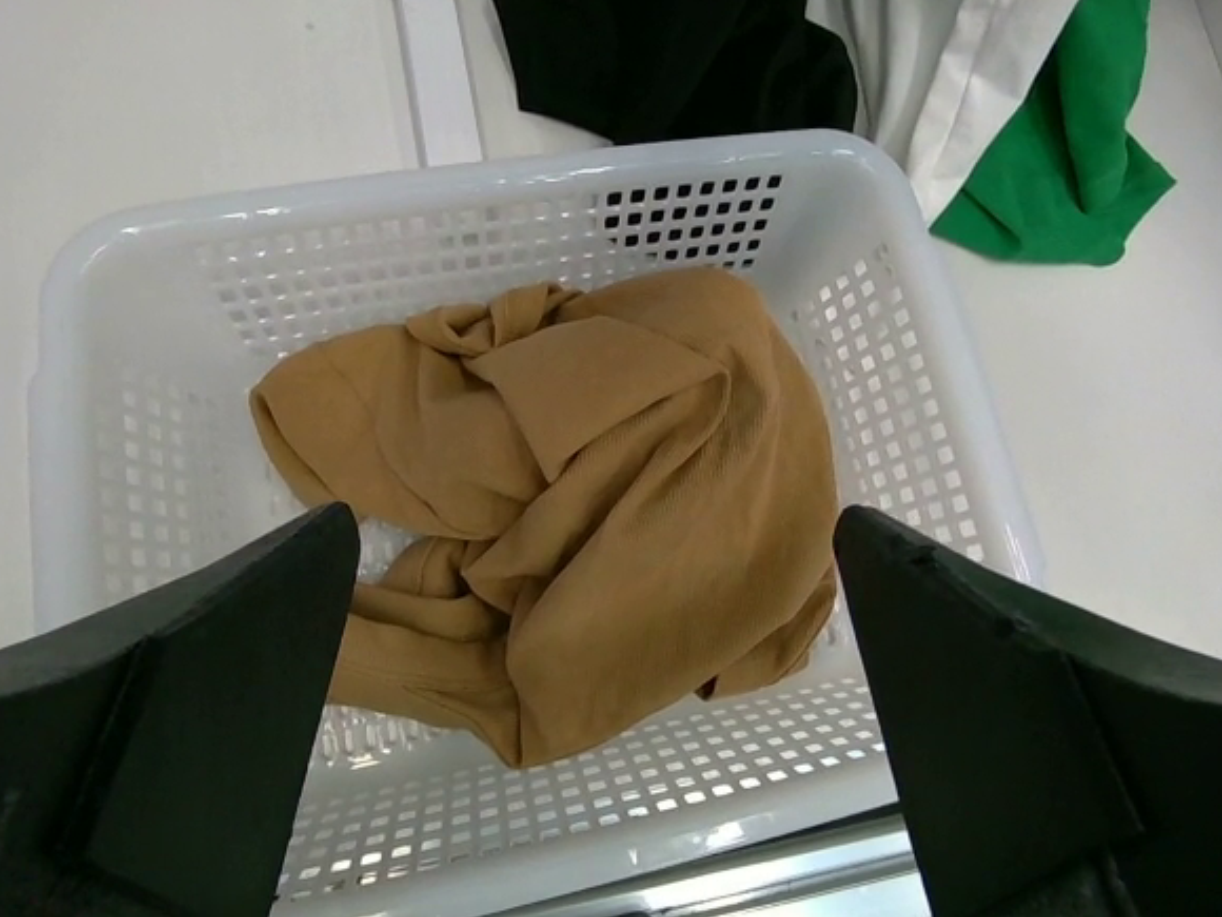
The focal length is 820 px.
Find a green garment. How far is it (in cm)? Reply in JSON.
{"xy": [1058, 192], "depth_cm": 47.5}
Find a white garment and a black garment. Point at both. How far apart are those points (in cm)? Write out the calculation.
White garment: at (951, 3), depth: about 38.6 cm
Black garment: at (656, 26), depth: about 38.8 cm
Gap across the image: about 14.0 cm
Depth gap = 38.8 - 38.6 = 0.2 cm
Distance = sqrt(gap across the image^2 + depth gap^2) = sqrt(14.0^2 + 0.2^2) = 14.0 cm
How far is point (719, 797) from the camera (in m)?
0.287
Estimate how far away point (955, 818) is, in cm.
10.2
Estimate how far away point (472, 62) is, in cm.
46.3
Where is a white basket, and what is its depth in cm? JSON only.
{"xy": [173, 300], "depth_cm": 33.1}
